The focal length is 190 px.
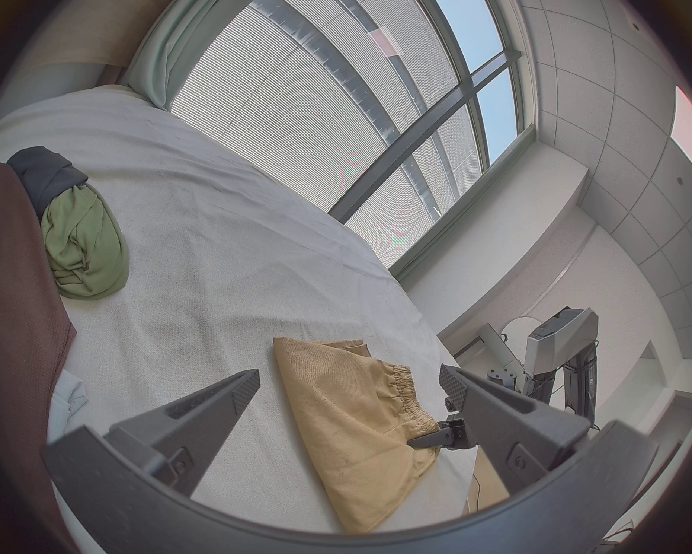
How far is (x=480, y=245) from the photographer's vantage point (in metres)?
1.748

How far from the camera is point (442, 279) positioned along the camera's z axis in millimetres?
1929

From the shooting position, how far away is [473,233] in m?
1.805

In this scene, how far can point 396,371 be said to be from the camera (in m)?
0.327

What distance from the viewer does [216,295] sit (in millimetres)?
225

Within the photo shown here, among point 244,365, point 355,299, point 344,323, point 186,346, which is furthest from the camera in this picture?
point 355,299

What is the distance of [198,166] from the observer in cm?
39.6

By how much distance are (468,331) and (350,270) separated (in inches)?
90.50

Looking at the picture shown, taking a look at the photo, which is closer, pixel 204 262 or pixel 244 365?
pixel 244 365

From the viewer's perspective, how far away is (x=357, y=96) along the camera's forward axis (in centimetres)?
92.9

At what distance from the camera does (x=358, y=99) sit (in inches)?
37.33

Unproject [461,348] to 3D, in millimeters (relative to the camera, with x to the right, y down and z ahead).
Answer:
(1506, 930, 2193)

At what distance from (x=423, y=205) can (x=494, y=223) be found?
2.690 feet

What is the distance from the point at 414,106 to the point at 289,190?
116.6 cm

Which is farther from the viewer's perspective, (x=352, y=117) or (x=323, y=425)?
(x=352, y=117)

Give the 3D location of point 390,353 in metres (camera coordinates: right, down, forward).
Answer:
(0.111, 0.192, 0.461)

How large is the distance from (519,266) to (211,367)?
257.3cm

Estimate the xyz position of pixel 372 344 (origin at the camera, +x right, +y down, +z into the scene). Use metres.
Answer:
(0.064, 0.158, 0.439)

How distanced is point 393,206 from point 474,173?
1221mm

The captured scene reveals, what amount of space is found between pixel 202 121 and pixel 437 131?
5.434 ft

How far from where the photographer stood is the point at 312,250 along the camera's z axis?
23.12 inches

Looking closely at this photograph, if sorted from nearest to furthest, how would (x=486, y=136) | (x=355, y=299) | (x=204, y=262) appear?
(x=204, y=262) → (x=355, y=299) → (x=486, y=136)

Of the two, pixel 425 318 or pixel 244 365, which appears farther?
pixel 425 318
